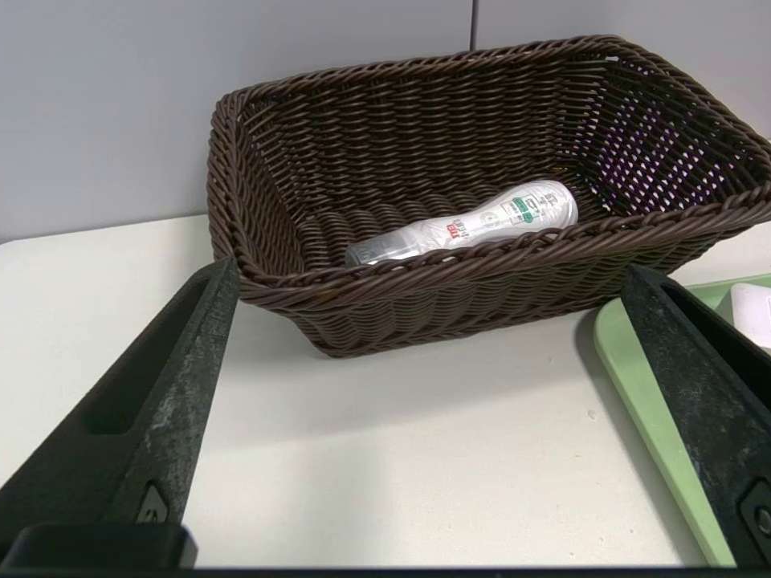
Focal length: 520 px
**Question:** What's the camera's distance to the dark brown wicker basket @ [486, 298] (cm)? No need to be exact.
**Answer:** Roughly 28 cm.

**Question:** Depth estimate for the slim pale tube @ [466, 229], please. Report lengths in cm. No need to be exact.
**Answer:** Roughly 32 cm.

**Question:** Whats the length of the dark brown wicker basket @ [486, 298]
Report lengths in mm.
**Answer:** Roughly 297 mm.

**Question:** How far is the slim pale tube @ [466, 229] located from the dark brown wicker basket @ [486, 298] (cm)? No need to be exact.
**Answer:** Roughly 5 cm.

